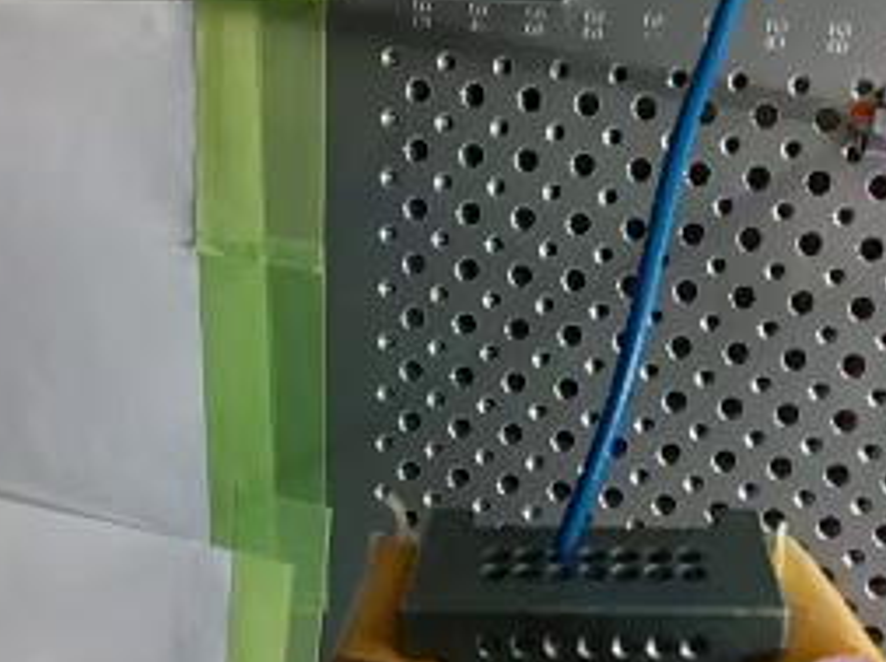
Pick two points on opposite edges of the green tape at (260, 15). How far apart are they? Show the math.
Physical size ≈ 4.8 cm
Opposite edges: (208, 395), (324, 392)
Size in the image = √((324 − 208)² + (395 − 392)²) = 116 px
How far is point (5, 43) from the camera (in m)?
0.40
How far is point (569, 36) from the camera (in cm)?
35.4
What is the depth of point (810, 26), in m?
0.34
